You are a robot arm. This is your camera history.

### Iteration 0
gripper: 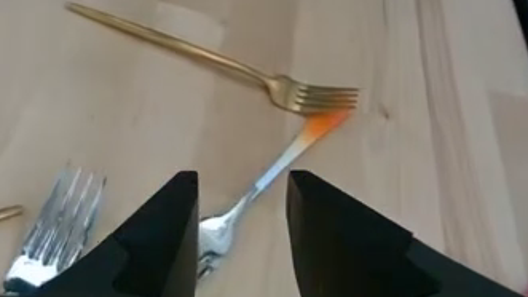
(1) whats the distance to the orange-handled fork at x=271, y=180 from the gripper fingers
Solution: 16.9cm in a straight line.

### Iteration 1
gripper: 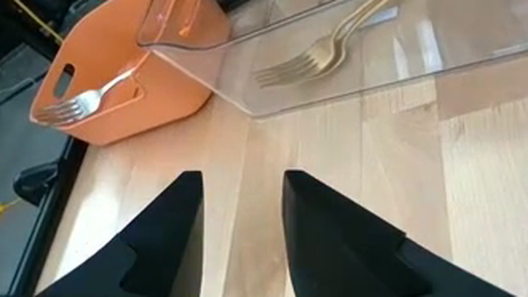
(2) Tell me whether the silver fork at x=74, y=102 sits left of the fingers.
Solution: Yes.

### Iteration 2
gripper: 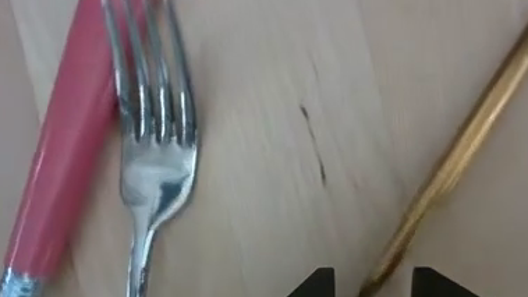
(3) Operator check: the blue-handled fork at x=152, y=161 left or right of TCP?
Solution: Left, as far as I can tell.

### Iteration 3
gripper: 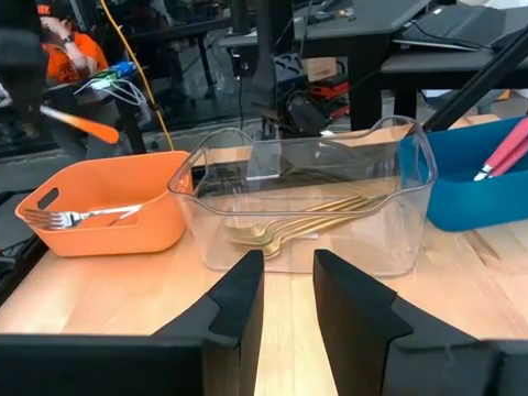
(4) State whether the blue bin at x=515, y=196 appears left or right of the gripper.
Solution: Right.

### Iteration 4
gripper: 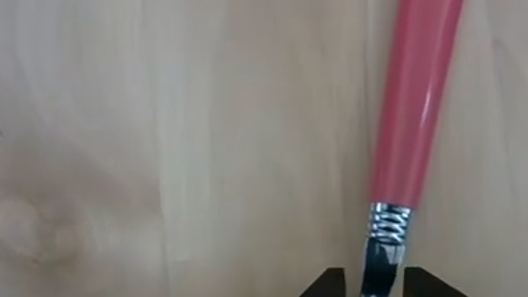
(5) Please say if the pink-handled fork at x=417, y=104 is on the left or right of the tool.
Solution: Right, as far as I can tell.
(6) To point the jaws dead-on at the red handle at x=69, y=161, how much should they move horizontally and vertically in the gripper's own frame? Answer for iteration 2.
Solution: 7.9cm left and 2.6cm up to line up with the red handle at x=69, y=161.
